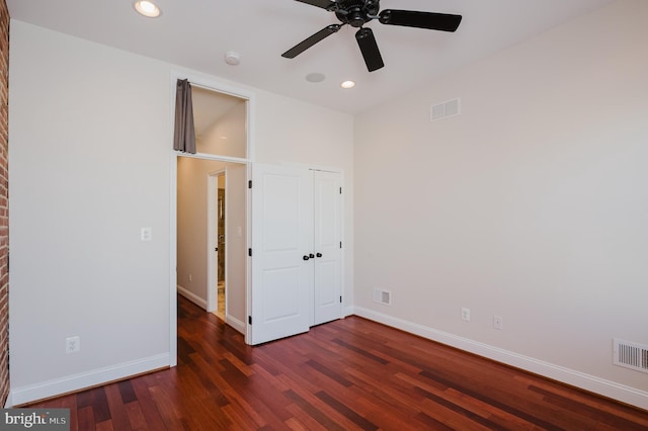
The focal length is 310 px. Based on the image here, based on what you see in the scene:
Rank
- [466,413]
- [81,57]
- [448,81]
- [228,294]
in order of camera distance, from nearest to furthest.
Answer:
[466,413]
[81,57]
[448,81]
[228,294]

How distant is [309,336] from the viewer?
3.92m

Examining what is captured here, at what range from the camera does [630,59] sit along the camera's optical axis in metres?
2.42

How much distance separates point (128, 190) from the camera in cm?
294

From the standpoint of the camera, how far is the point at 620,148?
8.06 feet

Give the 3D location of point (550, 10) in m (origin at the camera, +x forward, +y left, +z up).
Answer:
(2.51, -1.82, 1.65)

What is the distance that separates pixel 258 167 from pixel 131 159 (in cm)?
132

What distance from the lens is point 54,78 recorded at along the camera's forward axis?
8.62ft

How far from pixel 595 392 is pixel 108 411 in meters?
3.86

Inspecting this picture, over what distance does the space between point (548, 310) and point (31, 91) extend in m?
4.79

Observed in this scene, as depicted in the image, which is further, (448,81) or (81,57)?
(448,81)

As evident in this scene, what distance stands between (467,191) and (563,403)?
79.1 inches

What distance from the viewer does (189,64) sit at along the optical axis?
3219 mm

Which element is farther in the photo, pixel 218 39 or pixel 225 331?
pixel 225 331

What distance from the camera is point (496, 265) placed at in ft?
10.4

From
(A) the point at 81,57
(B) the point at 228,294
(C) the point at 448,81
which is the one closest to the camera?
(A) the point at 81,57

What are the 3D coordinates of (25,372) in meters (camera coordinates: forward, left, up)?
(2.48, 2.37, -1.25)

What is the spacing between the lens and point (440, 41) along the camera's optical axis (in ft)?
9.49

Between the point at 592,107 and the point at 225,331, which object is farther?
the point at 225,331

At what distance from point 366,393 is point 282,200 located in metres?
2.33

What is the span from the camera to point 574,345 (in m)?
2.67

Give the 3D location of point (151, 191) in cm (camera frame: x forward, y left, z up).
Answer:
(306, 169, 23)

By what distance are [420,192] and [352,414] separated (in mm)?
2540
